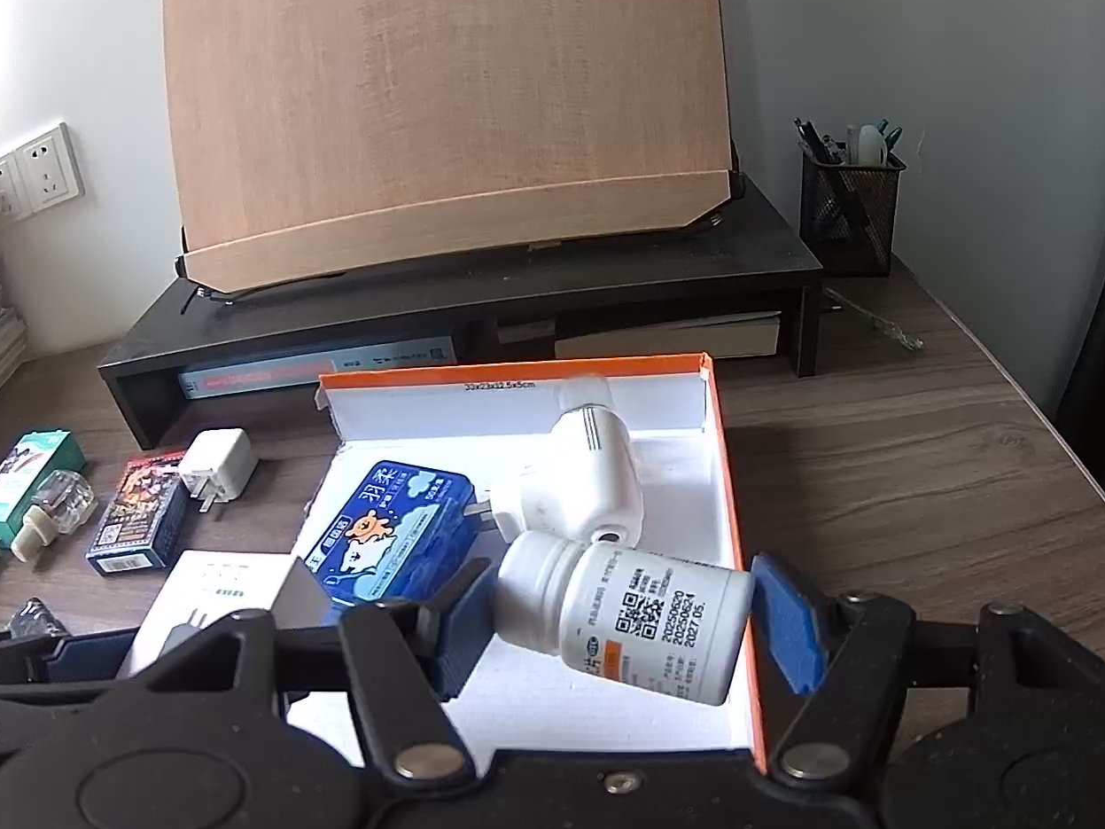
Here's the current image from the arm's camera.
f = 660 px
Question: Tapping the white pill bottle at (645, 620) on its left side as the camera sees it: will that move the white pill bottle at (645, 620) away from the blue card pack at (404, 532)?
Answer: Yes

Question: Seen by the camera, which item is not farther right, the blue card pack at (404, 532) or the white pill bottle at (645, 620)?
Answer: The blue card pack

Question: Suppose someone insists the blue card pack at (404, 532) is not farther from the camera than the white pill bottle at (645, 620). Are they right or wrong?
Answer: Wrong

